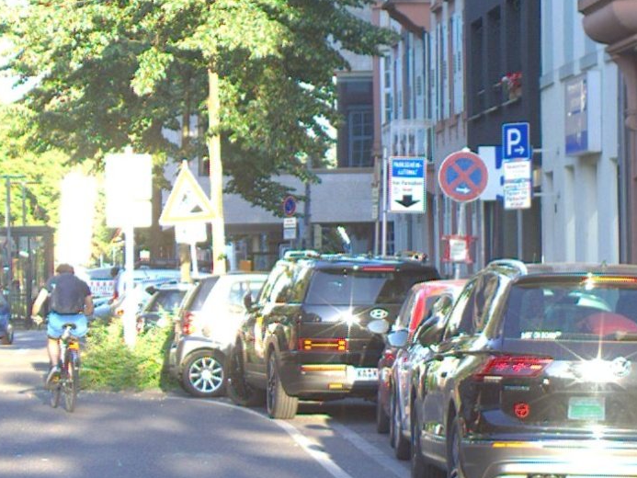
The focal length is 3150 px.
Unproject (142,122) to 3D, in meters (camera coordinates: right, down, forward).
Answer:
(-2.99, -1.96, 53.32)

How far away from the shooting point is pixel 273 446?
1103 inches

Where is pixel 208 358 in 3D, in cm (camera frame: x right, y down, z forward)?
(-136, 147, 3893)

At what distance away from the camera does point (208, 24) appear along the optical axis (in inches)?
1763

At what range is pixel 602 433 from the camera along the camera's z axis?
18.6 meters

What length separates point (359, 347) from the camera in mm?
31944

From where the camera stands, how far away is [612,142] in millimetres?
43174

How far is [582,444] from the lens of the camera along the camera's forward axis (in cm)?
1864

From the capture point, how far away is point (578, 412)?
61.3ft

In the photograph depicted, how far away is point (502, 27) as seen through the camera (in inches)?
2251

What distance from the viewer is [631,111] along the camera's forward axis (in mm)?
43258
